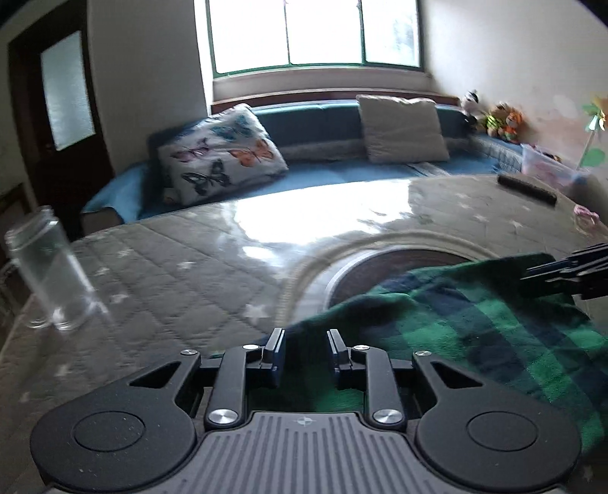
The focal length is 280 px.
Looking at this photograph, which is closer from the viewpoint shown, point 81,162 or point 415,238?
point 415,238

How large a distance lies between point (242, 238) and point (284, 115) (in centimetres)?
149.5

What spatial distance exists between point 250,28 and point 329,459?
2824mm

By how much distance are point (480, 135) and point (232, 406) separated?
2341mm

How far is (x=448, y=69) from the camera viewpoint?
6.104 ft

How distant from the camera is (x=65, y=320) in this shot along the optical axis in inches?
10.34

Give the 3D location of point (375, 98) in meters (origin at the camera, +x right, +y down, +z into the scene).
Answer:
(0.455, -1.097, 1.558)

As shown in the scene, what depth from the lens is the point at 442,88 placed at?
81.56 inches

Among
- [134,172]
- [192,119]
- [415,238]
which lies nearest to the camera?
[415,238]

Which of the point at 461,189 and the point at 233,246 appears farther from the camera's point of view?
the point at 461,189

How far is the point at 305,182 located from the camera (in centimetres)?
144.8

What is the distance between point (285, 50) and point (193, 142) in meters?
1.468

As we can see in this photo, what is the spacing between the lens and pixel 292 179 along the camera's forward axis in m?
1.495

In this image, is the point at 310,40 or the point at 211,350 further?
the point at 310,40

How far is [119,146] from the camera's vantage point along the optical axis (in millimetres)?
1548

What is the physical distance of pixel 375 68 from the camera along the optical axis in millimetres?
2091

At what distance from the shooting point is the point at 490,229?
37.8cm

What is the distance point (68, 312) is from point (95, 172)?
2175 mm

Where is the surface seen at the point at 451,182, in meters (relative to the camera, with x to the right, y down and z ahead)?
(0.317, -0.185, 0.534)

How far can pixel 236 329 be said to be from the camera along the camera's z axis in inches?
10.49

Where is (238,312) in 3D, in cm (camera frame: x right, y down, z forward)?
(-6.8, 4.6, 28.3)

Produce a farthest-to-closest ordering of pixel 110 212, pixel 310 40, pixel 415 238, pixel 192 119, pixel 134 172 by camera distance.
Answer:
pixel 310 40 → pixel 192 119 → pixel 134 172 → pixel 110 212 → pixel 415 238

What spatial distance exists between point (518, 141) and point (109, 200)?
8.381 feet
